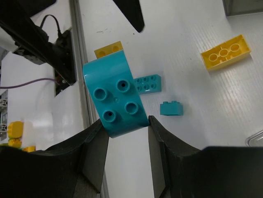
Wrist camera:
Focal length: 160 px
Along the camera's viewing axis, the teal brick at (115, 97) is 10.9 centimetres out.
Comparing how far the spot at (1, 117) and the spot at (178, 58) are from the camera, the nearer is the spot at (178, 58).
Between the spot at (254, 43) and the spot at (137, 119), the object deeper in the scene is the spot at (254, 43).
